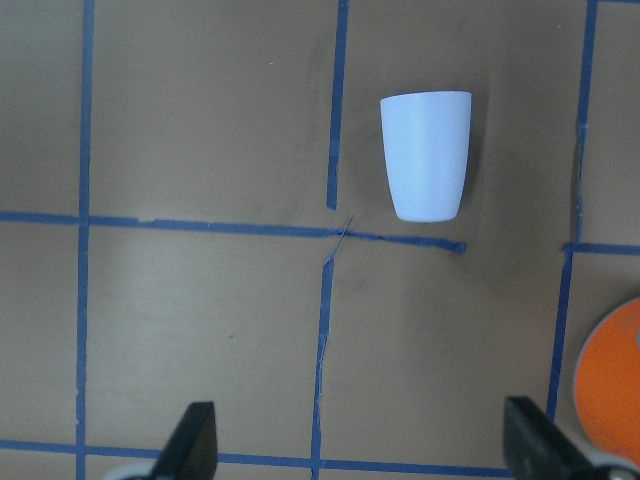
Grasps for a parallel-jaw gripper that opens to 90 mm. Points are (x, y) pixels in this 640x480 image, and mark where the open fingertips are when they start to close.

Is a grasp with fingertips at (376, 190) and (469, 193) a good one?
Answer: Yes

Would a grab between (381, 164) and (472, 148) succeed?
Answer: Yes

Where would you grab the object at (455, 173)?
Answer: [[376, 162], [475, 156]]

